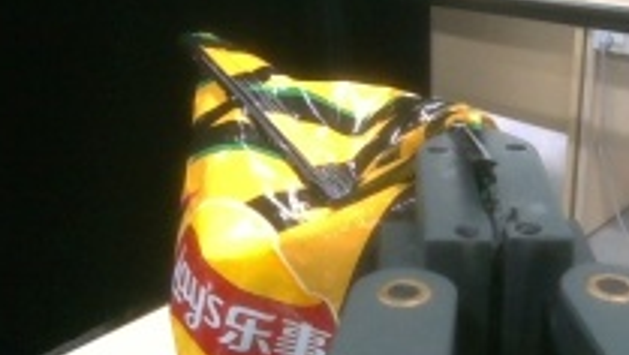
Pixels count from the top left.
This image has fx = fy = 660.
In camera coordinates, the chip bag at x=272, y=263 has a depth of 0.125 m.
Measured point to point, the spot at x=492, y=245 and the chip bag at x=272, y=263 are 0.055 m apart.
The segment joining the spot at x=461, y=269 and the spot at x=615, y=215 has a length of 2.096 m.
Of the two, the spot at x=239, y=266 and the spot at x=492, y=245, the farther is the spot at x=239, y=266.
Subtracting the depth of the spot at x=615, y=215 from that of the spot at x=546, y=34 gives -0.270 m.
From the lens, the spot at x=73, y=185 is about 1.351 m away.
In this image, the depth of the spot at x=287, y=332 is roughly 0.126 m.
